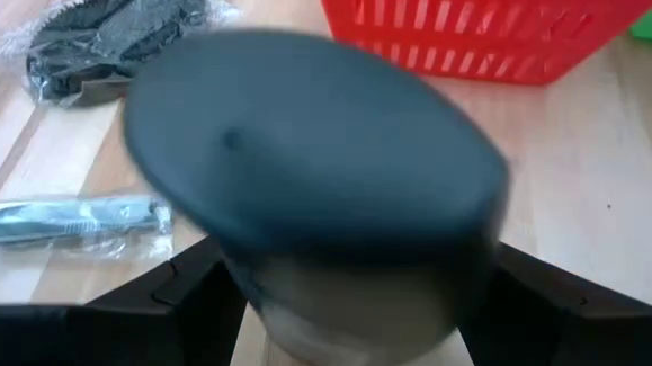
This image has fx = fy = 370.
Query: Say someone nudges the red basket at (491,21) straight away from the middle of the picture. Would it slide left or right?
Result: right
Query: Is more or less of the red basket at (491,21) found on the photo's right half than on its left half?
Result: more
